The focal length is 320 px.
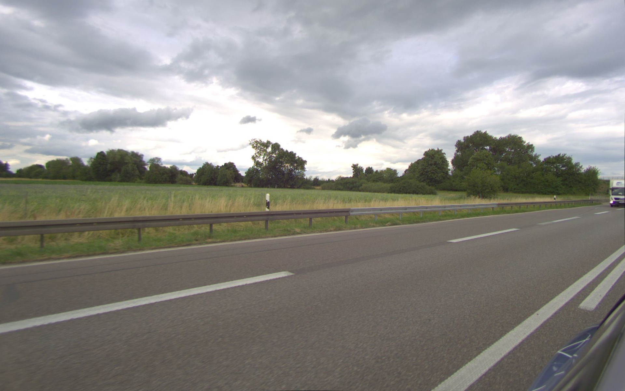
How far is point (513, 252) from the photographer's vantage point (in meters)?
8.12

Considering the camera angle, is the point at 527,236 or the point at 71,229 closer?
the point at 71,229

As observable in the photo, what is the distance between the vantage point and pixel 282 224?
12615 mm

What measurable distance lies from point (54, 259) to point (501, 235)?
1286 cm

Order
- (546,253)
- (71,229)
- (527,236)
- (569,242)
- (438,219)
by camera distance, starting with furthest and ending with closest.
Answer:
(438,219) → (527,236) → (569,242) → (546,253) → (71,229)

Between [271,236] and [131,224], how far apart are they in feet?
12.8

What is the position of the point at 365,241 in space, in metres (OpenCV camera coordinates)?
(1.67, 1.40, 9.46)

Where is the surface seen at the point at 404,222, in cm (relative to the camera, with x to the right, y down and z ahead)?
(447, 137, 1508)

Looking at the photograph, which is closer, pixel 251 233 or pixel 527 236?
pixel 251 233

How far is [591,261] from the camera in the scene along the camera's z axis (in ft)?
23.2

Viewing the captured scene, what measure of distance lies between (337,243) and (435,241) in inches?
120

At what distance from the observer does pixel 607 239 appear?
34.3 ft

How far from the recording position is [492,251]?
27.0 feet

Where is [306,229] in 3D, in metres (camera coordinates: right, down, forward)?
(-0.08, 1.29, 11.38)

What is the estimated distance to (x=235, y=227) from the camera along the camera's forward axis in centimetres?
1130

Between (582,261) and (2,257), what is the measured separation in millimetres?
12158

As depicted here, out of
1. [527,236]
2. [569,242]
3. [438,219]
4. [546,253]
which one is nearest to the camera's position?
[546,253]

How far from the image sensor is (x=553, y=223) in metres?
15.7

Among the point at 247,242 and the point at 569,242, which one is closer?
the point at 247,242

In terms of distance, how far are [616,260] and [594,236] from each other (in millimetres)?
5108

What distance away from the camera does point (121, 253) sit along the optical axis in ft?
24.2

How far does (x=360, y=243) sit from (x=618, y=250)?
22.0 feet

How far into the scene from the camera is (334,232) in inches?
455
